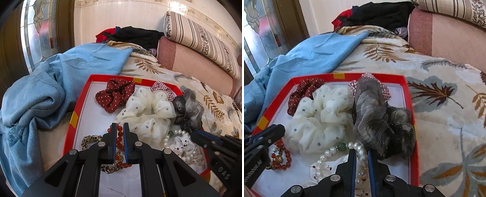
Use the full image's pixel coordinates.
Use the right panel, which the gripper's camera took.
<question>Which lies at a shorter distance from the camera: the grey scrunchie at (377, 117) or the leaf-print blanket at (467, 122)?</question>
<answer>The grey scrunchie, by the look of it.</answer>
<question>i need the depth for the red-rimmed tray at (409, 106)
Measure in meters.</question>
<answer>It's about 0.192 m away.</answer>
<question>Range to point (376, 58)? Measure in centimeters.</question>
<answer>I'd estimate 38.7 cm.</answer>
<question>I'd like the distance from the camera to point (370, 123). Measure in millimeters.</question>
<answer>Approximately 118 mm.</answer>
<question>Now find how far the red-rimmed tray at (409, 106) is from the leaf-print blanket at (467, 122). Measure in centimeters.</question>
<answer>Close to 12.5 cm.</answer>
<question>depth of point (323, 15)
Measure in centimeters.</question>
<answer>Around 88.0 cm.</answer>
